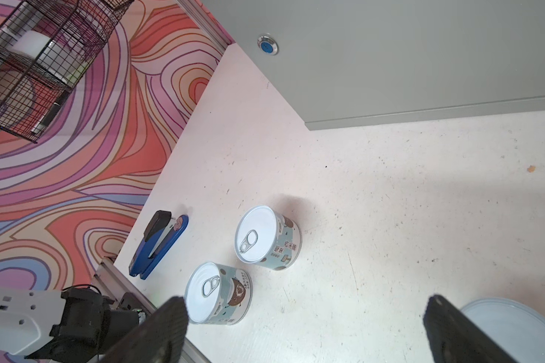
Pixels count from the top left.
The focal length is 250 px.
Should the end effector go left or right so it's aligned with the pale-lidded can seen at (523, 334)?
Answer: Right.
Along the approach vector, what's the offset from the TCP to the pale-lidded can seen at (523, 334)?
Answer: 0.040 m.
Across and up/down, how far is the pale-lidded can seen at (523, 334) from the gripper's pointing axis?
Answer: 0.150 m right, 0.084 m down.
